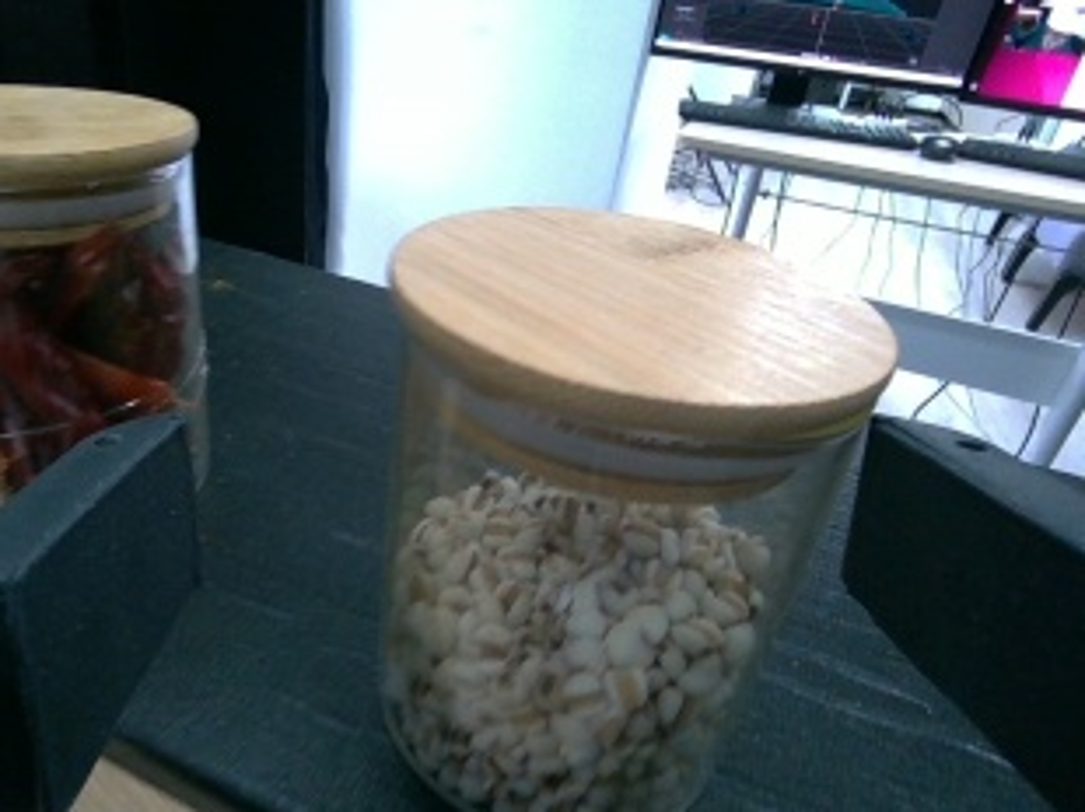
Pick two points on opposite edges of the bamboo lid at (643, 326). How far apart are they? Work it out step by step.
True size ≈ 6.2 cm
Edges: (400, 311), (893, 343)
Size in the image = sqrt((893 - 400)^2 + (343 - 311)^2) = 494 px
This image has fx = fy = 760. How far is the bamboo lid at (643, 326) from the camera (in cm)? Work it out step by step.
Depth = focal length * true size / size in the image = 760 * 6.2 / 494 = 9.5 cm
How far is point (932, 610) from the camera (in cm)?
8.3
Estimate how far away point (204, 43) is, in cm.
149.7
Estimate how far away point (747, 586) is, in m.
0.098
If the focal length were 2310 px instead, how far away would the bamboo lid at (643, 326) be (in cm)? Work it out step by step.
Depth = focal length * true size / size in the image = 2310 * 6.2 / 494 = 29.0 cm
